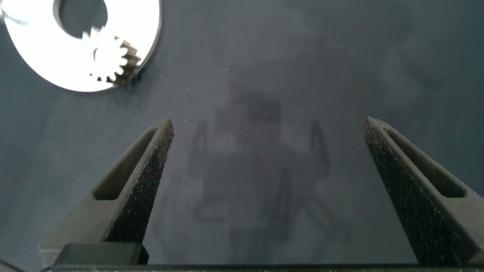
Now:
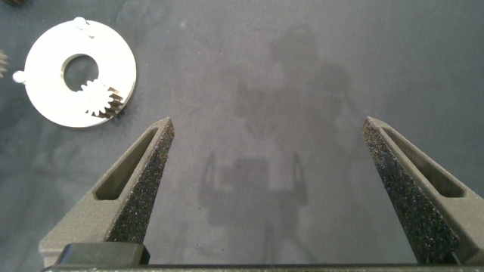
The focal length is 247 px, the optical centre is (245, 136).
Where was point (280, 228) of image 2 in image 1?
[324, 247]
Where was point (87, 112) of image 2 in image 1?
[91, 75]
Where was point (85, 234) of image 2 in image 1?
on the gripper
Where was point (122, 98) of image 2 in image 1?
[139, 59]
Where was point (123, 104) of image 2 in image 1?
[140, 67]
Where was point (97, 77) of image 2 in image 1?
[105, 23]
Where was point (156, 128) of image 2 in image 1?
on the gripper
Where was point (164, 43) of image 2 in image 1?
out of view
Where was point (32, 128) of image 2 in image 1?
[21, 85]
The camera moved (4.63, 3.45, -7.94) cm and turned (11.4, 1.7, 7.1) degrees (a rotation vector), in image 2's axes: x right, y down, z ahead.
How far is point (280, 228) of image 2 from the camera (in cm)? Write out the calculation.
Same point in image 1: (324, 247)
Lens distortion: small
With the camera's turn undone = (324, 247) rotated by (-11.4, -1.7, -7.1) degrees = (342, 299)
Disparity in y = 299 - 228 = 71 px
Pixels from centre = 299 - 136 = 163 px
Depth = (focal length * move down - pixels from centre * move ahead) / disparity = (247 * 3.45 - 163 * (-7.94)) / 71 = (852.15 - (-1294.22)) / 71 = 2146.37 / 71 = 30.2 cm
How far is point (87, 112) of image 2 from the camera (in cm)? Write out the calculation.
Same point in image 1: (91, 75)
Lens distortion: small
With the camera's turn undone = (91, 75) rotated by (-11.4, -1.7, -7.1) degrees = (81, 144)
Disparity in y = 144 - 112 = 32 px
Pixels from centre = 144 - 136 = 8 px
Depth = (focal length * move down - pixels from centre * move ahead) / disparity = (247 * 3.45 - 8 * (-7.94)) / 32 = (852.15 - (-63.52)) / 32 = 915.67 / 32 = 28.6 cm
